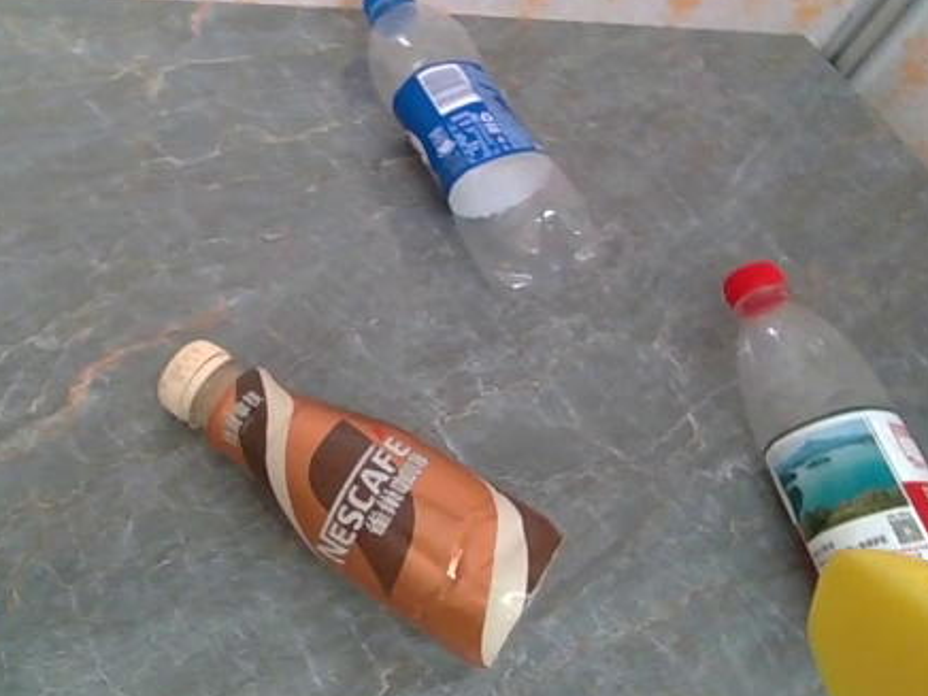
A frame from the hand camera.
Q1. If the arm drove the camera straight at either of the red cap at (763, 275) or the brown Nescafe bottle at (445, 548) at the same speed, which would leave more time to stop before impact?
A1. the red cap

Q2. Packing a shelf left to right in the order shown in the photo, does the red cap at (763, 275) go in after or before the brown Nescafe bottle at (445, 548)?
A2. after

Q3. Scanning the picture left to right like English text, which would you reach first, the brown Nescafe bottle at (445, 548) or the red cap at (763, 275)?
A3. the brown Nescafe bottle

